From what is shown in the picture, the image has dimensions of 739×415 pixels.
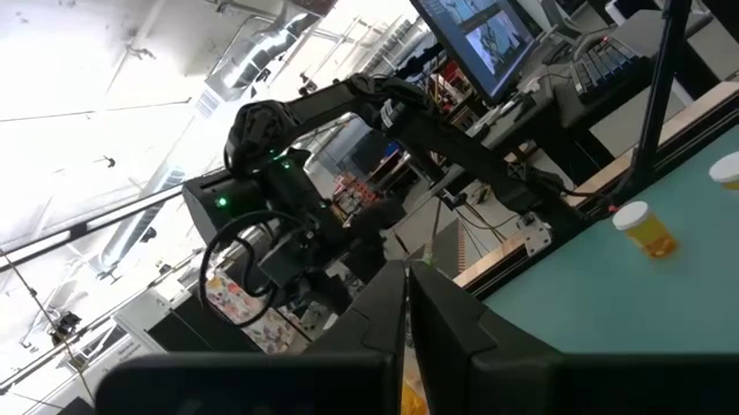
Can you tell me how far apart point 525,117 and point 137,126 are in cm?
348.4

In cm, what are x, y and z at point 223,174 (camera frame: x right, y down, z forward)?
(-16.0, -3.9, 40.0)

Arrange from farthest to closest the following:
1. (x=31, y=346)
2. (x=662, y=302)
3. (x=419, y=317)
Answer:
(x=31, y=346) → (x=662, y=302) → (x=419, y=317)

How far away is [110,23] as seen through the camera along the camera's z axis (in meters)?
2.438

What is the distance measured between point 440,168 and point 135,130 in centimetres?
322.3

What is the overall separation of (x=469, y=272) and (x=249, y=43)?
3608mm

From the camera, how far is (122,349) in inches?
167.41

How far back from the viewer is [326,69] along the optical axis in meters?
4.495

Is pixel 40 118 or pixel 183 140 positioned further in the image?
pixel 183 140

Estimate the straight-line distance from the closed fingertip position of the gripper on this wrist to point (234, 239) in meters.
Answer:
0.322

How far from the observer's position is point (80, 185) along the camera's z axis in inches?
126.85

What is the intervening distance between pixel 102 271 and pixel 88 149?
166.7 cm

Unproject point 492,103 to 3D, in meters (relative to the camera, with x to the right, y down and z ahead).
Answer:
(0.308, -0.278, 0.960)

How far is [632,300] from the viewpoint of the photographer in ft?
1.492

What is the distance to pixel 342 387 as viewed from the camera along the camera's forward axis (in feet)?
0.113

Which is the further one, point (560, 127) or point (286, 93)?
point (286, 93)

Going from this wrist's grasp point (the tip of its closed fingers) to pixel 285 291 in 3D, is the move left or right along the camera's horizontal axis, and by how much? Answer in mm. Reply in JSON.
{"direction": "left", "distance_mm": 107}

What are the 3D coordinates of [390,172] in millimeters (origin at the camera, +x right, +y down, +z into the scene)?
(210, -450, 4361)

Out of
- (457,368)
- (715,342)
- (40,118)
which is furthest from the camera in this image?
(40,118)

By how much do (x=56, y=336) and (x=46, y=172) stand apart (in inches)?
80.83

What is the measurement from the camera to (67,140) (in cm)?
279.6

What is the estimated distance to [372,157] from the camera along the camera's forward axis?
4331 millimetres

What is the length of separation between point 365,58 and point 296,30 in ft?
3.407

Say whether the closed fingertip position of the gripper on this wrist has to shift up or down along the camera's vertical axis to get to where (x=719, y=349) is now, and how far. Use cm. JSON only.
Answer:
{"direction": "down", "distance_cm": 10.8}

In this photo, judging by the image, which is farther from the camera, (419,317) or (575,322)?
(575,322)

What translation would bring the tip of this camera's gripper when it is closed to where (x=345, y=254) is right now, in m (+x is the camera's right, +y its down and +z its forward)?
(-0.038, 0.026, 0.285)

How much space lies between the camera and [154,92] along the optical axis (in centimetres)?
321.2
